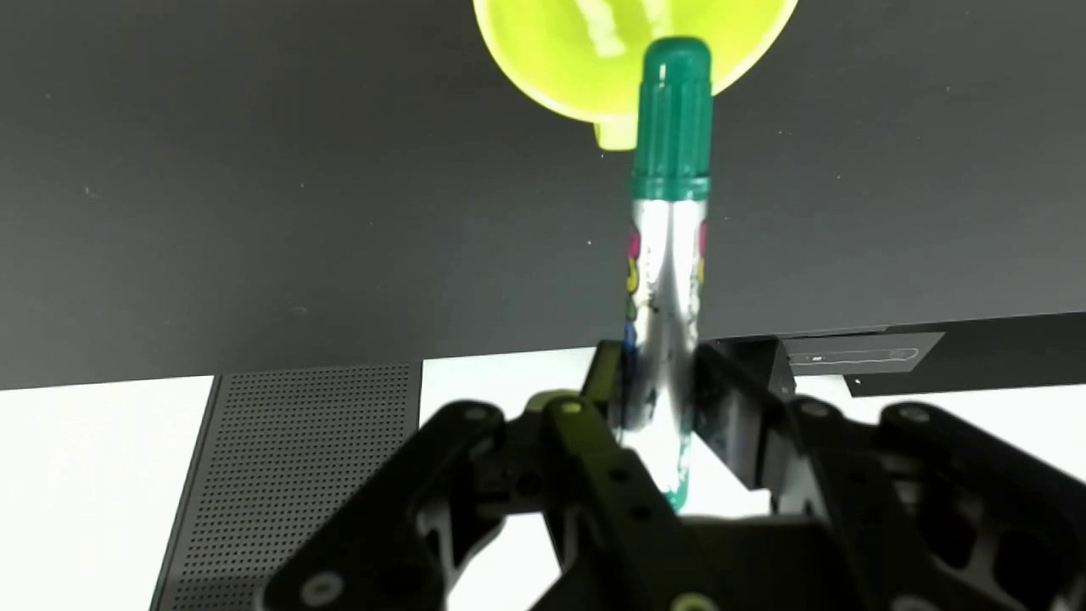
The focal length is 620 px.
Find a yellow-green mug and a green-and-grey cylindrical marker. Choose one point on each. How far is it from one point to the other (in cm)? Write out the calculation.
Yellow-green mug: pixel (567, 45), depth ≈ 20.0 cm
Green-and-grey cylindrical marker: pixel (654, 370), depth ≈ 15.7 cm
Offset across the image ≈ 10.2 cm
Depth offset = 20.0 − 15.7 = 4.3 cm
Straight-line distance = √(offset across the image² + depth offset²) = √(10.2² + 4.3²) = 11.1 cm
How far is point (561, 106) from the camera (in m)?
0.187
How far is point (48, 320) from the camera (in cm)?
41.9
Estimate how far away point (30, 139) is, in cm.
30.1
